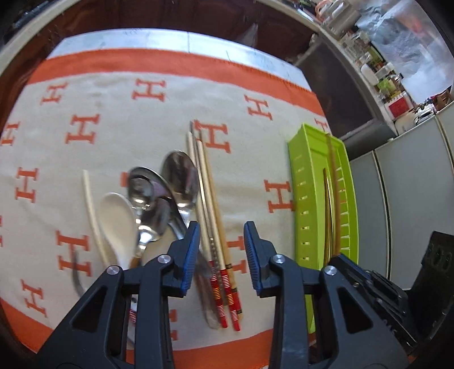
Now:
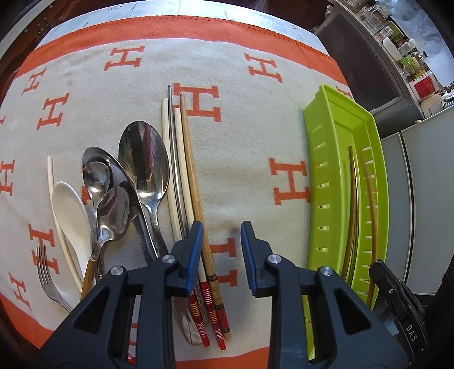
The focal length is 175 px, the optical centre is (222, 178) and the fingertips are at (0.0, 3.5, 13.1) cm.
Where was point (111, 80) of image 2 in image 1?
[140, 110]
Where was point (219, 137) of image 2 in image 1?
[229, 164]
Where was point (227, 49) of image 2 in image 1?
[231, 91]
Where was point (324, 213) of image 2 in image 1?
[305, 217]
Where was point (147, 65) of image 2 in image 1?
[171, 101]
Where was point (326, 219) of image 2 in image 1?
[306, 221]
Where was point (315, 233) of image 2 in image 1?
[299, 232]
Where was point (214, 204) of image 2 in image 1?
[228, 212]
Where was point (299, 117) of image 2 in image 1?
[285, 147]
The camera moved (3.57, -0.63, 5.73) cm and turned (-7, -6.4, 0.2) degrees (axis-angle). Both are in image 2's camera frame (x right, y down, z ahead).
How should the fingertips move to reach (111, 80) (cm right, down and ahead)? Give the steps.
Match in image 1: (140, 110)
Lens distortion: too large to triangulate
Depth ≈ 13.8 cm
Right of the camera ≈ -12.0 cm
Down from the camera ≈ -10.6 cm
Offset = (right, down, depth) - fingertips = (-12.0, -10.6, 13.8) - (0.0, 3.5, 13.1) = (-12.0, -14.1, 0.7) cm
If I closed now, would that point be between the fingertips? no
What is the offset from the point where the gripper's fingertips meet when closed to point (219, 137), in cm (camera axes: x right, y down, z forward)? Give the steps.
Match in image 1: (229, 164)
Lens distortion: small
Without the rotation = (229, 164) rotated by (7, 6.4, -0.2) degrees = (249, 142)
Disparity in x = 249 - 219 = 30 px
Pixels from centre = 249 - 222 = 27 px
Depth = (focal length × move right - pixels from centre × move ahead) / disparity = (175 × 3.57 - 27 × 5.73) / 30 = (624.75 - 154.71) / 30 = 470.04 / 30 = 15.7 cm
Right of the camera = (x - centre x) × depth / focal length = (219 - 222) × 15.7 / 175 = -0.3 cm
Down from the camera = (y - centre y) × depth / focal length = (137 - 178) × 15.7 / 175 = -3.7 cm
Offset = (right, down, depth) - fingertips = (-0.3, -3.7, 15.7) - (0.0, 3.5, 13.1) = (-0.3, -7.2, 2.6) cm
If I closed now, would that point be between the fingertips? no
